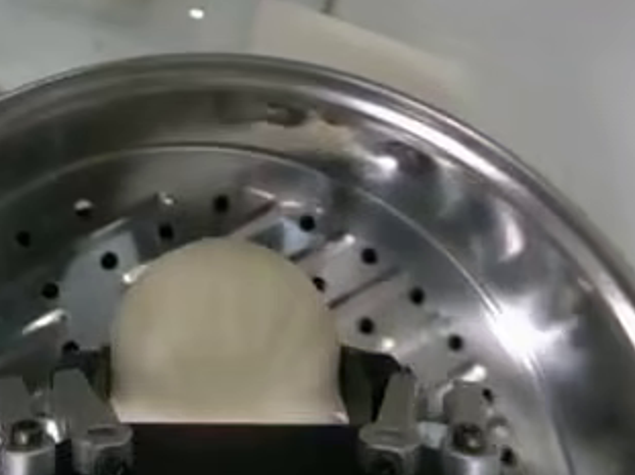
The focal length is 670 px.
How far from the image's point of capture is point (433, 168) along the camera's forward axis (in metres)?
0.228

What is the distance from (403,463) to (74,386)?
83mm

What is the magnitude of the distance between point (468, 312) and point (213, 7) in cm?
27.2

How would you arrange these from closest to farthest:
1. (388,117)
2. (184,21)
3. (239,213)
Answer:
(388,117) → (239,213) → (184,21)

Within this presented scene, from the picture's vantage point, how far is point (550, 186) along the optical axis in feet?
0.724

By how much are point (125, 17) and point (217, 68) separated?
0.816ft

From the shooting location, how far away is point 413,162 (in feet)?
0.759

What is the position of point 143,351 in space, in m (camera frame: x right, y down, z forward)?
(-0.059, 0.039, 0.221)

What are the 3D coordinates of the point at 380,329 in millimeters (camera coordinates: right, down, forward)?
(23, 35, 271)

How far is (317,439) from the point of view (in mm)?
164

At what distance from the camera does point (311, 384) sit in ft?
0.748

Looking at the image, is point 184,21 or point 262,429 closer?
point 262,429

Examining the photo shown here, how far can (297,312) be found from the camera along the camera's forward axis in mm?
232

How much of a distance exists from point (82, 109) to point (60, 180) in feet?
0.184

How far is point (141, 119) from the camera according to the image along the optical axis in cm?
21.7

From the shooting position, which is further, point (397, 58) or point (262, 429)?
point (397, 58)

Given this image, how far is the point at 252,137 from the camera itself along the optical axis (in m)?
0.247

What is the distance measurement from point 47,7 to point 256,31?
0.236 meters

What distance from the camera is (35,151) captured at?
8.20 inches

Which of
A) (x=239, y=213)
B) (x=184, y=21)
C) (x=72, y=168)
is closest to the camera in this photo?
(x=72, y=168)

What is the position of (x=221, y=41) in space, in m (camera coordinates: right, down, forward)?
(-0.063, -0.128, 0.428)

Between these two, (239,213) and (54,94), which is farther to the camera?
(239,213)

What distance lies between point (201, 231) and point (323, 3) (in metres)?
0.252
